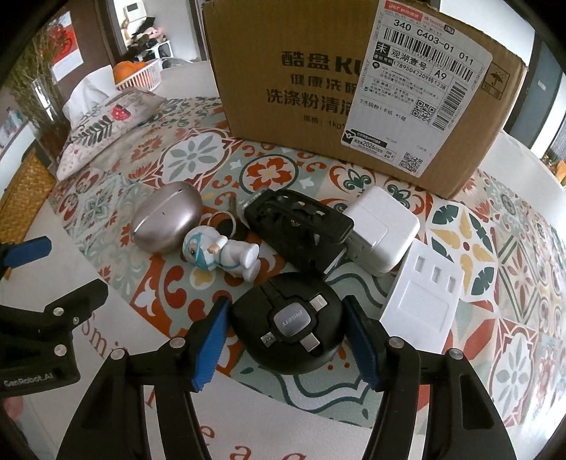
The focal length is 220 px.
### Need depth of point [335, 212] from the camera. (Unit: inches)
3.9 inches

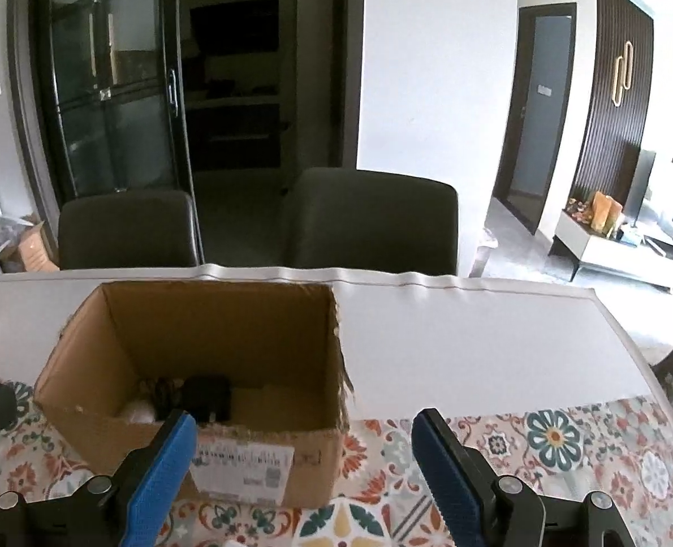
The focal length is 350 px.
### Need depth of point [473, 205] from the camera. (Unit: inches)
57.9 inches

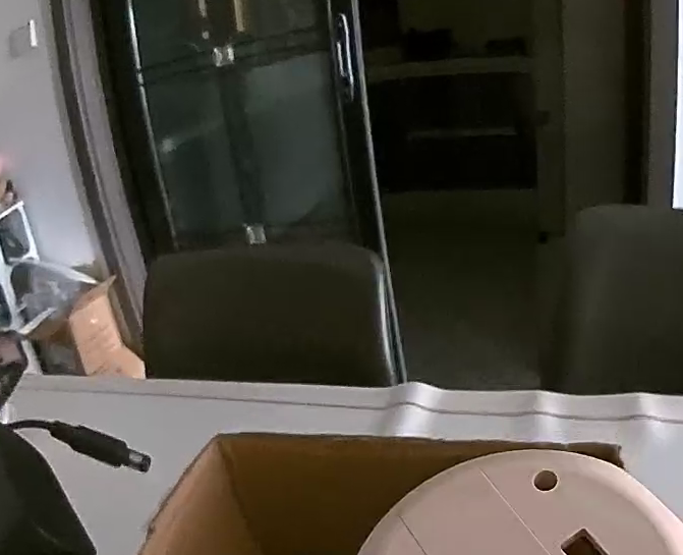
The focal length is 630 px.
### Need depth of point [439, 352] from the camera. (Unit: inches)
81.0 inches

